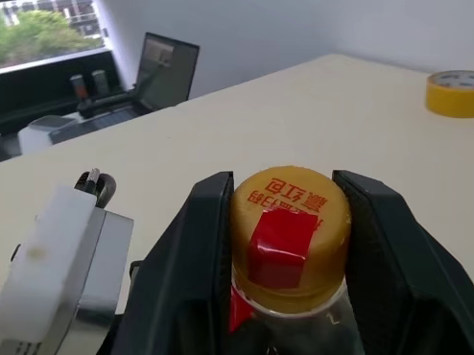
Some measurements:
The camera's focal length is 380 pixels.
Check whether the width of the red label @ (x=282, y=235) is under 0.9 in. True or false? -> true
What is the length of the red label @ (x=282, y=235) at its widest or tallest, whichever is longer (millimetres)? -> 17 mm
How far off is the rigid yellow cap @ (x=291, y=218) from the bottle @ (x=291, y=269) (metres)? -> 0.010 m
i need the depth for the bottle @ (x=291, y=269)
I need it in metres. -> 0.075 m
